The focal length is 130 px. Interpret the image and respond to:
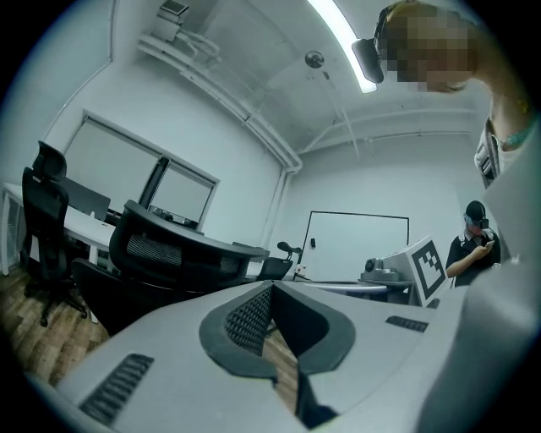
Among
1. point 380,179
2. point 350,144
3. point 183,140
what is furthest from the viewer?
point 350,144

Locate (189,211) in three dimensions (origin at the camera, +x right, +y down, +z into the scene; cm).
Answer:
(-107.8, -8.0, 155.5)

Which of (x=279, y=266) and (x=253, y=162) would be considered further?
(x=253, y=162)

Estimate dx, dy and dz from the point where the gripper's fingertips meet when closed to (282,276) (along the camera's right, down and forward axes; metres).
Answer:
(0.146, 0.664, 1.377)

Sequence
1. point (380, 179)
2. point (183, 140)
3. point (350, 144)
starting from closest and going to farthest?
point (183, 140) → point (380, 179) → point (350, 144)

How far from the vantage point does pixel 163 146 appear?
111.4 centimetres

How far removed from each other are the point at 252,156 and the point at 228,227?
1.240 meters

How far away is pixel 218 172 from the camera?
5.349ft

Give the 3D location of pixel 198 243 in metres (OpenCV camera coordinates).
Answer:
(-0.096, 0.035, 0.157)

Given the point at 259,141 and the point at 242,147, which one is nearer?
the point at 242,147

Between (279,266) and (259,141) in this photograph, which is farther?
(259,141)

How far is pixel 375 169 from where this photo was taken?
163.4cm

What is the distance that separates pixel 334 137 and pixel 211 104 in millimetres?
2177

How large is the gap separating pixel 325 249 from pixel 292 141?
2352 millimetres

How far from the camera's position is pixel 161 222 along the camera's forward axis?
0.428 ft

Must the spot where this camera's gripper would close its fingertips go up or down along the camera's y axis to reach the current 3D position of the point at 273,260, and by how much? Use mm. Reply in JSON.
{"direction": "down", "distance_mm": 397}

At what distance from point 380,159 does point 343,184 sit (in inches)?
31.53

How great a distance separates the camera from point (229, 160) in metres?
1.731

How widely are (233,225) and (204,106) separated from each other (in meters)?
1.821

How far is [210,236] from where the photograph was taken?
158.7 centimetres

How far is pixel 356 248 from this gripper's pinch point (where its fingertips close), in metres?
1.398

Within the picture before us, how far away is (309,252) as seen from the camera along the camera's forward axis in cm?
145.6

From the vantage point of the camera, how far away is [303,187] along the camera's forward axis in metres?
2.382

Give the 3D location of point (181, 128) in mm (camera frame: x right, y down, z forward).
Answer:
(-1112, -1125, 1218)

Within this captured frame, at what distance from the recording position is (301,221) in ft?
6.998

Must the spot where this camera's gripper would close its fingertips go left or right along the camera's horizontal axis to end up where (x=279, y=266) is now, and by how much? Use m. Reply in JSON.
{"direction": "right", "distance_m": 0.096}

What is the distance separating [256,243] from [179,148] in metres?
1.783
